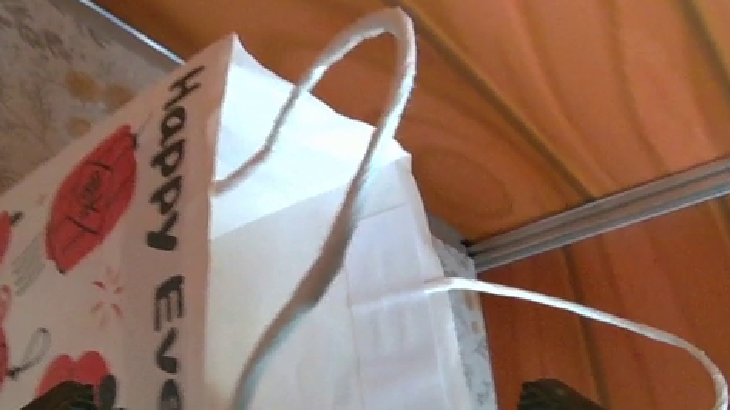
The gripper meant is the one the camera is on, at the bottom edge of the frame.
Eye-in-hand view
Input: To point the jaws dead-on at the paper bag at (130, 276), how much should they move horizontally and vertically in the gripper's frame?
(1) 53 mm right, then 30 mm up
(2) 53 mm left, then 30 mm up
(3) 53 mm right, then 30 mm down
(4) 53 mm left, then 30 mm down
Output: 4
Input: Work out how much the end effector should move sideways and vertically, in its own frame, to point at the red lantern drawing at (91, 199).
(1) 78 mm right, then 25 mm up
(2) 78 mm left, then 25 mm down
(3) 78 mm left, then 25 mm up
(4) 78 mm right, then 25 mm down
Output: 2
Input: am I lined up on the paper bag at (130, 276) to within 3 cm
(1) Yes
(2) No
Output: 2
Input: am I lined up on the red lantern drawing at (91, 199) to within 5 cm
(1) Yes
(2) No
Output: 2
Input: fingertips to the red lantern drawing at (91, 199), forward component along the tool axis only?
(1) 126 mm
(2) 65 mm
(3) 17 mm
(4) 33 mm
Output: 1
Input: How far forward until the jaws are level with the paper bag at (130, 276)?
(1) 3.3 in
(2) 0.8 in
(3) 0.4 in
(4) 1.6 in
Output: 1
